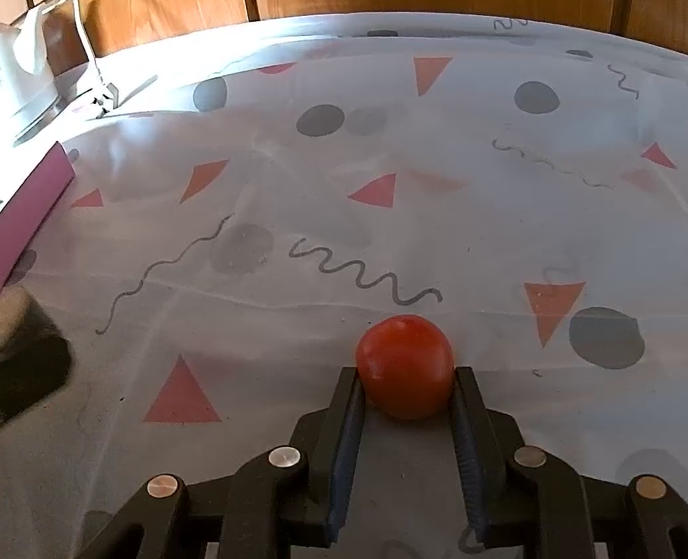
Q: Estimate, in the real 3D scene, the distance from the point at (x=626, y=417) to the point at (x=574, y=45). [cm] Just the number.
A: 35.0
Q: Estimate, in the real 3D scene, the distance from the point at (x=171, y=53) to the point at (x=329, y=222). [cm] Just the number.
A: 36.0
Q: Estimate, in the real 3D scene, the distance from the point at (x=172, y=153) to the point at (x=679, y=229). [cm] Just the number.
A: 30.0
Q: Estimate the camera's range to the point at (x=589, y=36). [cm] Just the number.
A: 28.9
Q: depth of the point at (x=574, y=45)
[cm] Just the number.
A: 29.1
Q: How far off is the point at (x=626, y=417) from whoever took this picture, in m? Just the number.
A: 0.101
